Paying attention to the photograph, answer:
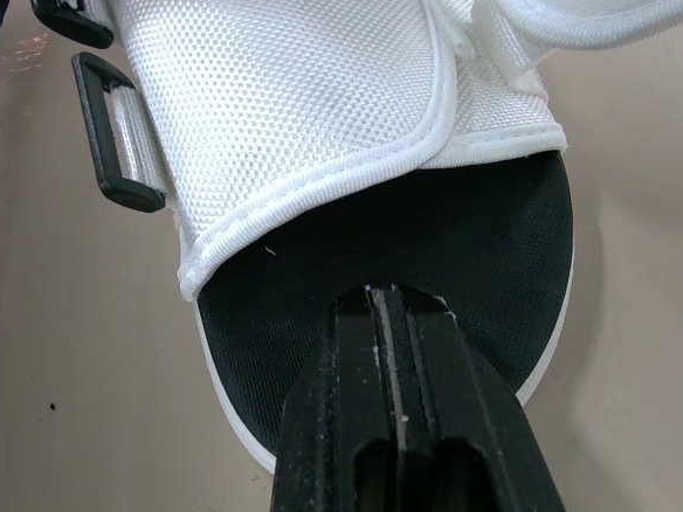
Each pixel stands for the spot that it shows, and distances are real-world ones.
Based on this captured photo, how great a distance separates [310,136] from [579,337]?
86 mm

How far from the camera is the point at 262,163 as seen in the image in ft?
0.298

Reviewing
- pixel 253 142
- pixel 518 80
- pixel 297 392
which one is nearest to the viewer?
pixel 297 392

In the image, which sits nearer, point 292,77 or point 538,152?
point 292,77

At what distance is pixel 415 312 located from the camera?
72mm

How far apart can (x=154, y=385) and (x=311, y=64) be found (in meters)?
0.092

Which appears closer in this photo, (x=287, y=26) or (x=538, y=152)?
(x=287, y=26)

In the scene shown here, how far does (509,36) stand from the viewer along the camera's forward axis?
0.108m

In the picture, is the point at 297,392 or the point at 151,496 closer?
the point at 297,392

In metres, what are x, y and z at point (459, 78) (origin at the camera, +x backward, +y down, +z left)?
(-0.114, -0.045, -0.029)

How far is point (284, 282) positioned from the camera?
0.355 feet

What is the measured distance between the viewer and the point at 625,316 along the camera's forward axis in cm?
12.0

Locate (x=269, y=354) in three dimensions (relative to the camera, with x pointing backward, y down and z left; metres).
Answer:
(-0.102, 0.022, 0.017)

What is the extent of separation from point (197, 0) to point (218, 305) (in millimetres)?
68

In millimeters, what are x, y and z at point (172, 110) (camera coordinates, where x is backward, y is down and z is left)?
(-99, -32, 37)

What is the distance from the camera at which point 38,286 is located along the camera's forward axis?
143 mm

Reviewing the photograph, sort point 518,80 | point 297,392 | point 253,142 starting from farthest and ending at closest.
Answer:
point 518,80
point 253,142
point 297,392

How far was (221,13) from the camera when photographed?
3.85 inches

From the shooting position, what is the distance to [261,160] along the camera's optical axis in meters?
0.091

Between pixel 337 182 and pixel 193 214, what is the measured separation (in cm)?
3.1

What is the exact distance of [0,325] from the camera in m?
0.138

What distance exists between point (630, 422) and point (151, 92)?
0.449 ft

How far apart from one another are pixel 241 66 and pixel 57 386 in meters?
0.102
